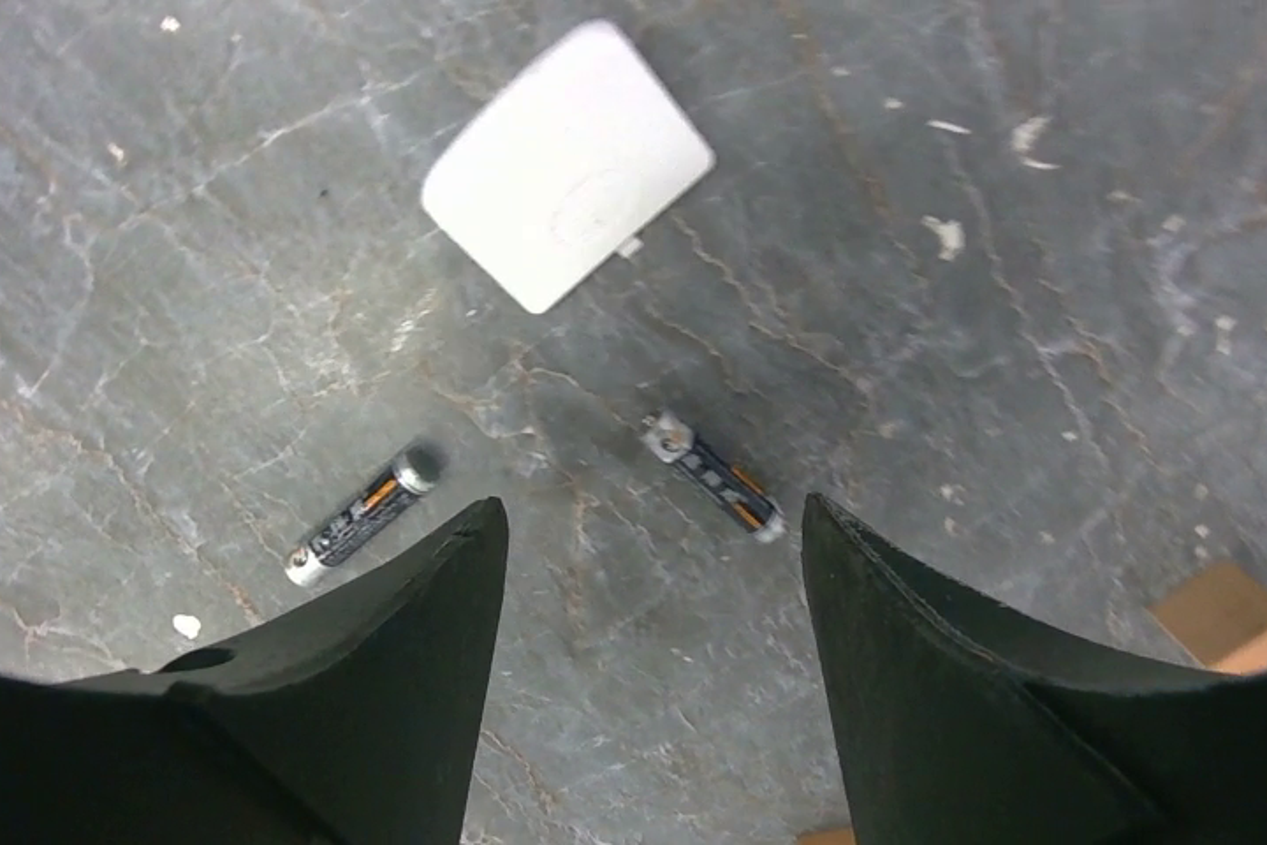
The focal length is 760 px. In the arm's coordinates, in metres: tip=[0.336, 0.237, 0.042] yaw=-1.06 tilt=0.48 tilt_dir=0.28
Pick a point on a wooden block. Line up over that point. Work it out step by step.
Wooden block: at (1225, 617)
Going straight down, the gripper lands at: (637, 442)
Gap right in the picture ≈ 0.154 m
Gap up in the picture ≈ -0.052 m
Picture right, in the arm's axes = (cos(yaw), sin(yaw)) = (cos(-1.06), sin(-1.06)) = (0.489, -0.872)
Picture up, in the arm's axes = (-sin(yaw), cos(yaw)) = (0.872, 0.489)
Move = gap right × picture right + gap up × picture up = 0.154 × (0.489, -0.872) + (-0.052) × (0.872, 0.489) = (0.030, -0.160) m
Goal = tip + move = (0.336, 0.237) + (0.030, -0.160) = (0.366, 0.077) m
Length of the move = √(0.030² + (-0.160)²) = 0.163 m
Lined up already (within 0.02 m)? 0.163 ≥ 0.02, so no
